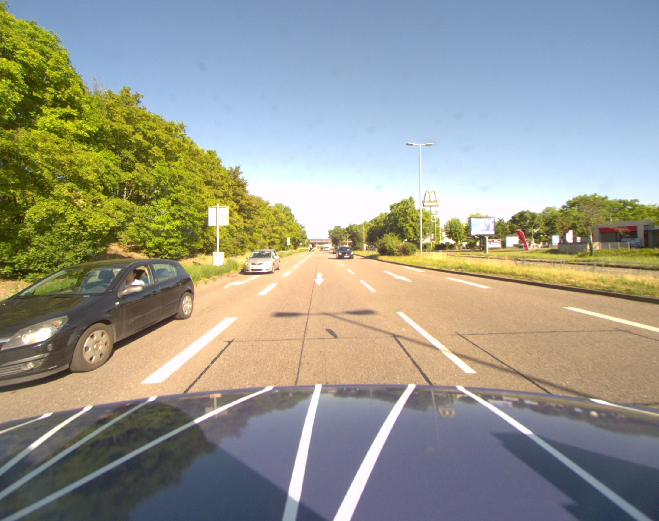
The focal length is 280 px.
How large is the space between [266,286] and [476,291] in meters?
8.08

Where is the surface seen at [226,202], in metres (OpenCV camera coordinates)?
(-12.06, -6.66, 31.15)

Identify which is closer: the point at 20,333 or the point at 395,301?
the point at 20,333

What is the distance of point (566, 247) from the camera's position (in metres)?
36.6

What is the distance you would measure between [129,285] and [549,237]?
68.5m

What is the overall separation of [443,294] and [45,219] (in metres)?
13.6

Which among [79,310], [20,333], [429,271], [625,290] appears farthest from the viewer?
[429,271]

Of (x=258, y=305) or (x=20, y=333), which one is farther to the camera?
(x=258, y=305)

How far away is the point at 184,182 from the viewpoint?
696 inches

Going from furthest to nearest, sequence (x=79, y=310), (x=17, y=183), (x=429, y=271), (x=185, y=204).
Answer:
(x=185, y=204), (x=429, y=271), (x=17, y=183), (x=79, y=310)

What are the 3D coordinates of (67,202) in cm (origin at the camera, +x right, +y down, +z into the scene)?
(-996, -218, 993)

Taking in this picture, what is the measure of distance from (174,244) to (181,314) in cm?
1497

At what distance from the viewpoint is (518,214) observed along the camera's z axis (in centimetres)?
5481

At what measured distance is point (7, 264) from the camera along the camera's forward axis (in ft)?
27.7

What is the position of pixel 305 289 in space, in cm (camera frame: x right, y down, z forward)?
(-97, 113, 1094)

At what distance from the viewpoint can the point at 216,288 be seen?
11936mm

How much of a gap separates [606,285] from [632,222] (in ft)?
178

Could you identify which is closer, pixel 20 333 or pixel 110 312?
pixel 20 333

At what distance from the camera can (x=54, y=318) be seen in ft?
11.7

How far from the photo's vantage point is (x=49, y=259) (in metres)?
9.49

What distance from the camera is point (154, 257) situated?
19.0m

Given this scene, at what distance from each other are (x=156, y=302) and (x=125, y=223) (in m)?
10.3

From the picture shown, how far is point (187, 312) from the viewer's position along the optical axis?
6282 millimetres
